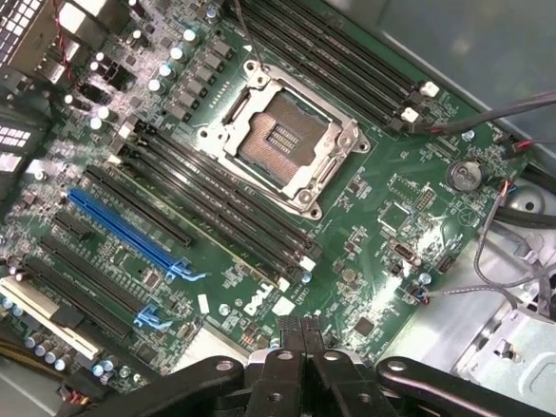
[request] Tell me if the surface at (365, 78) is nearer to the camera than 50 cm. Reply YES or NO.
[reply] YES.
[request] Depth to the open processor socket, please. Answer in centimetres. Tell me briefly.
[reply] Somewhere near 25.9 cm.
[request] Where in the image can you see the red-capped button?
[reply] I can't see the red-capped button here.
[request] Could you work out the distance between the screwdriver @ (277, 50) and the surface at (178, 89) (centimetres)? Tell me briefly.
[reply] I can't see the screwdriver here.
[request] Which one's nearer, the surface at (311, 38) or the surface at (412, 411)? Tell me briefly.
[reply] The surface at (412, 411).
